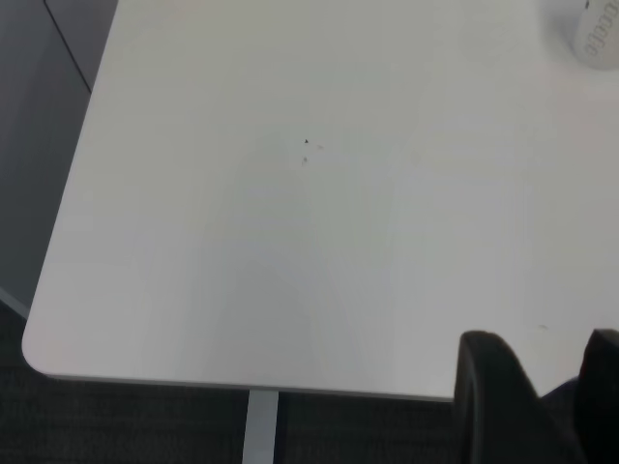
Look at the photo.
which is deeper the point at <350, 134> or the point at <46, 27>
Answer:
the point at <46, 27>
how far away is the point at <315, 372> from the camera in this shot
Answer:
46 centimetres
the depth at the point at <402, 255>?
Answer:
51 centimetres
